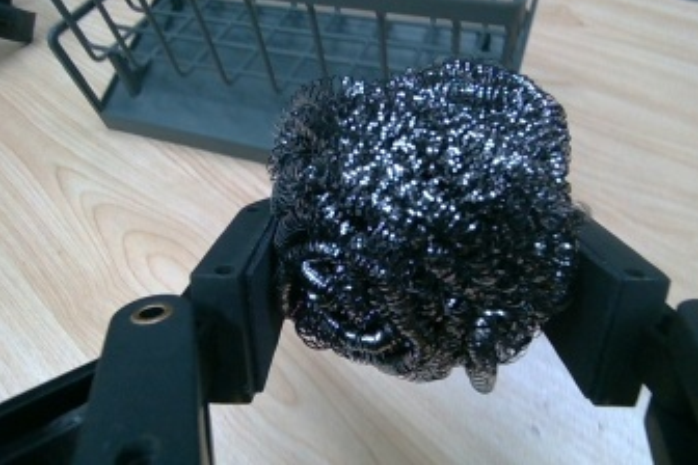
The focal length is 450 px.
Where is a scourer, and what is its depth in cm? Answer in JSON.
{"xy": [428, 216], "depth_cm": 7.1}
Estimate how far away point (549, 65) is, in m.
0.276
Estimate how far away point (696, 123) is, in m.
0.237
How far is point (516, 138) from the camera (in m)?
0.074
